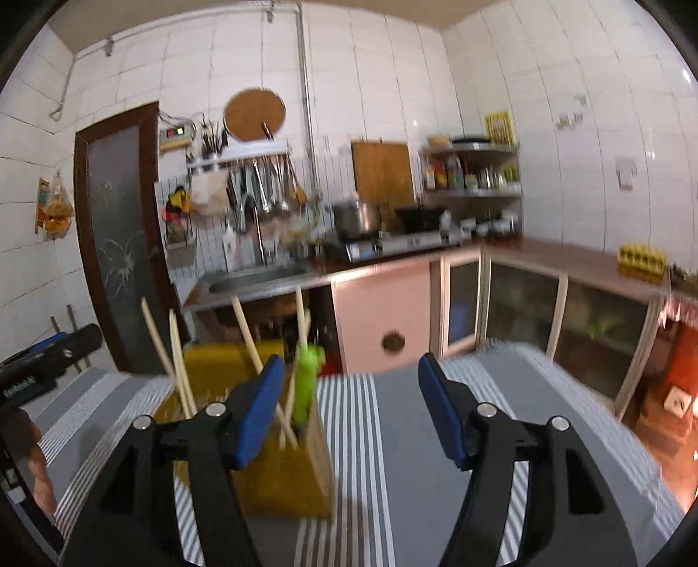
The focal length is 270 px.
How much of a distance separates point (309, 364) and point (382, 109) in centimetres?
187.8

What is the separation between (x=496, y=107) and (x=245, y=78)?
1757mm

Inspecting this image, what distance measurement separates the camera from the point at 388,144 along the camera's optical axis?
5.277 ft

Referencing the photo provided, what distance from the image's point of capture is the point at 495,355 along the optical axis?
409mm

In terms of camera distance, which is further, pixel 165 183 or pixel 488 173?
pixel 488 173

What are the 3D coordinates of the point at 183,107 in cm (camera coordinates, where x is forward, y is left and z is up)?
(106.8, 96.1, 103.7)

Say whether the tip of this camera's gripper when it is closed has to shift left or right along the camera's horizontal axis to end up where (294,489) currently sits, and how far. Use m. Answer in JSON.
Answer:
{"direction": "left", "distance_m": 0.044}

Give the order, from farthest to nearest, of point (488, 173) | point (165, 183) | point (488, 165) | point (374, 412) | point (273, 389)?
point (488, 165), point (488, 173), point (165, 183), point (374, 412), point (273, 389)

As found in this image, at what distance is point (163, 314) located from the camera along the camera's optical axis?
133.2 centimetres

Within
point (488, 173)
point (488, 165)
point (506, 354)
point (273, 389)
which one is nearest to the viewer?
point (273, 389)

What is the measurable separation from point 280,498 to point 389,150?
1.843 meters

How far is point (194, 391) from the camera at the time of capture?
8.60 inches

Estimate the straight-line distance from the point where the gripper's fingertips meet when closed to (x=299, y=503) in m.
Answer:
0.157

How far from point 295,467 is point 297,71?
73.79 inches

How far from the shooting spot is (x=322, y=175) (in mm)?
1508

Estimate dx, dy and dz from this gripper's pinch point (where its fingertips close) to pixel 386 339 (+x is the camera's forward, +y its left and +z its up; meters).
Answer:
(1.211, -0.188, -0.233)

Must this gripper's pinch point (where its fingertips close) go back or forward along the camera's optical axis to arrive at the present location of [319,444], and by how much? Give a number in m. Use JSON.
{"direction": "forward", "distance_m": 0.071}

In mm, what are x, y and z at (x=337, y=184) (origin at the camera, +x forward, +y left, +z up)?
(1559, 74, 626)

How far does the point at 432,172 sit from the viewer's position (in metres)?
1.736

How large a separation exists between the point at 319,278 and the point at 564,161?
165.3cm

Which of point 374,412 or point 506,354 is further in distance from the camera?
point 506,354

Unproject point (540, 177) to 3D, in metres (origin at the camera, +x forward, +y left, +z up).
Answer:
(1.352, -1.281, 0.729)

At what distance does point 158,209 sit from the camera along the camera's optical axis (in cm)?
117.8

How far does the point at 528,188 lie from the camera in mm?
1476

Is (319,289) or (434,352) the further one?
(434,352)

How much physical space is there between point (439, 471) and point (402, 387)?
0.516 feet

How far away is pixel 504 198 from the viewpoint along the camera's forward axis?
1.661m
